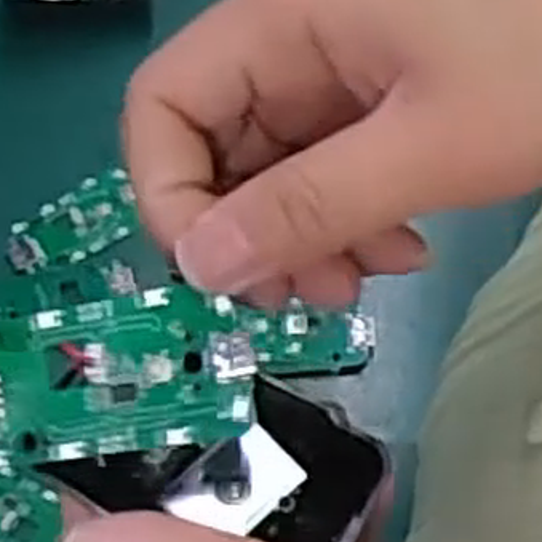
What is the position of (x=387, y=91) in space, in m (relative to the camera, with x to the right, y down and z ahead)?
(0.022, -0.034, 0.232)

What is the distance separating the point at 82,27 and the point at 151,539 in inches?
15.29

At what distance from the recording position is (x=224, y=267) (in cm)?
23.7

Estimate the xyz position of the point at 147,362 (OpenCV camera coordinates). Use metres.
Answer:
(-0.024, 0.018, 0.244)

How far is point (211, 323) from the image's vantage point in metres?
0.243

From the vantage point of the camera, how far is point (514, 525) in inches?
11.75

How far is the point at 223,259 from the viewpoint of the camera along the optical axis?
0.776ft

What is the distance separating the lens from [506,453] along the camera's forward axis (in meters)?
0.308

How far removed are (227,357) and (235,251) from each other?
0.82 inches

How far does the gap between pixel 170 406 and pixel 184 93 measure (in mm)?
62

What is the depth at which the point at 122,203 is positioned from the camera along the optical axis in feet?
1.802

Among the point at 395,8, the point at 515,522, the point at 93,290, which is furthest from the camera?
the point at 93,290

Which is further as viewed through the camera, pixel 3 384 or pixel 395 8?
pixel 3 384

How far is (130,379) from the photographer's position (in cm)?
24.4

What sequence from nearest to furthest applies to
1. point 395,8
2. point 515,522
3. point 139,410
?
point 395,8
point 139,410
point 515,522

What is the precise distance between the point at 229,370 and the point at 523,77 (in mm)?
79

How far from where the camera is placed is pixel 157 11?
1.872 feet

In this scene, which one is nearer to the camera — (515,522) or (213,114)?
(213,114)

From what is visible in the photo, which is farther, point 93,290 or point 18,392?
point 93,290

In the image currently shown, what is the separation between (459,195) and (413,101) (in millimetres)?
20

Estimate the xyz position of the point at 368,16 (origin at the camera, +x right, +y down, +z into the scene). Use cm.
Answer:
(1.8, -4.7, 22.4)

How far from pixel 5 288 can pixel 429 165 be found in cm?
33.2

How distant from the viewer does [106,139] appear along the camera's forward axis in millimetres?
576
